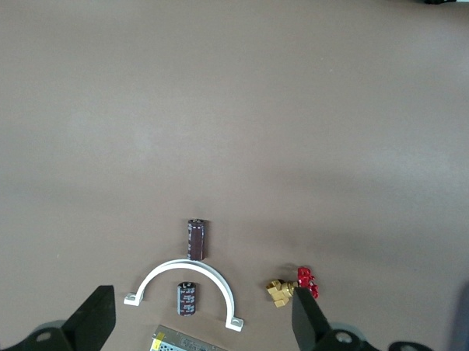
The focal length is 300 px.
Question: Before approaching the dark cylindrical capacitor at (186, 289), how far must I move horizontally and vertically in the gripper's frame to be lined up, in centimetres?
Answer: Left 4.8 cm; down 12.5 cm

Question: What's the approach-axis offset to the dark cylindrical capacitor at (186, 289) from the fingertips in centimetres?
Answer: About 30.8 cm

